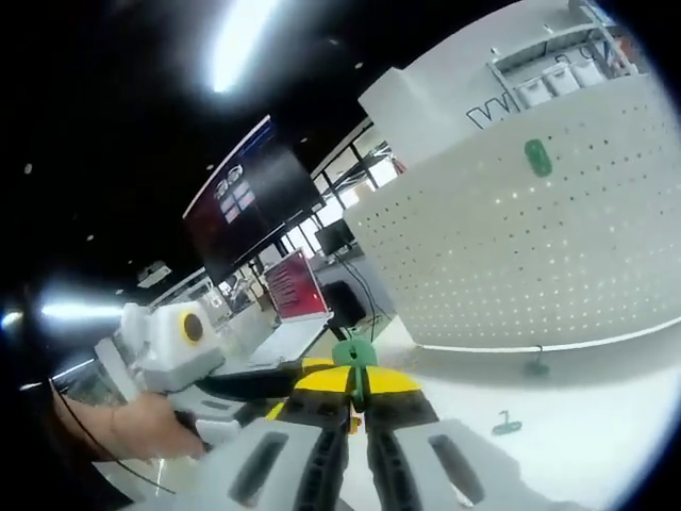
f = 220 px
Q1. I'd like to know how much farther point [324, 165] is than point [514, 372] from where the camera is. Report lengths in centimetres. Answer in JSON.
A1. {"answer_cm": 424}

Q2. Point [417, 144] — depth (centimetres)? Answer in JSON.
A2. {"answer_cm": 240}

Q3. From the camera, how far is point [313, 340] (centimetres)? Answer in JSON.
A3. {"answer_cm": 65}

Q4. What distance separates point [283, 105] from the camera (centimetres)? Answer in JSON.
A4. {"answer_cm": 212}

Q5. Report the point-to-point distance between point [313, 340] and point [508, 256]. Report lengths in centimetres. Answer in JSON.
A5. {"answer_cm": 57}

